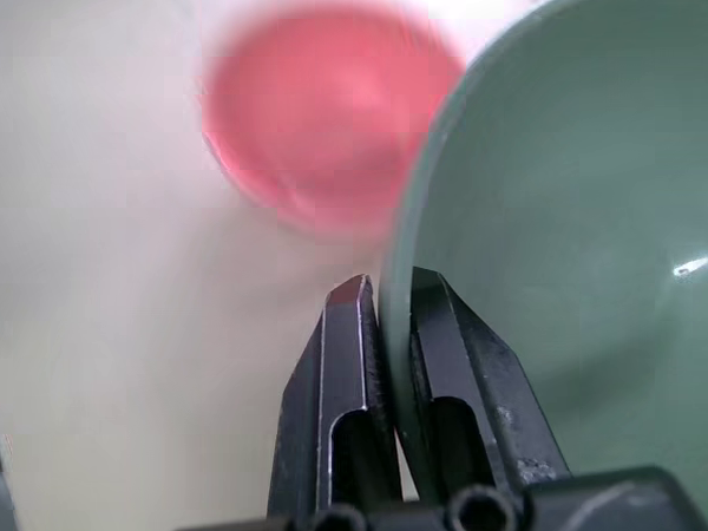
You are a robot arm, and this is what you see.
- the spot at pixel [141, 399] depth value (centimetres): 19.9
- the spot at pixel [611, 364] → the spot at pixel [493, 303] length (centimetres): 4.3
- sensor-to-spot at pixel [650, 295] distance (centimetres): 13.5
- the spot at pixel [681, 440] z distance from camera (centimetres): 13.2
- sensor-to-spot at pixel [693, 394] distance (centimetres): 13.5
- measured depth of the spot at pixel [611, 364] (centimetres): 13.3
- line length the spot at pixel [681, 440] to the spot at pixel [650, 295] (centimetres): 4.2
- camera proximity the spot at pixel [493, 303] vs the spot at pixel [320, 362]: spot at pixel [320, 362]
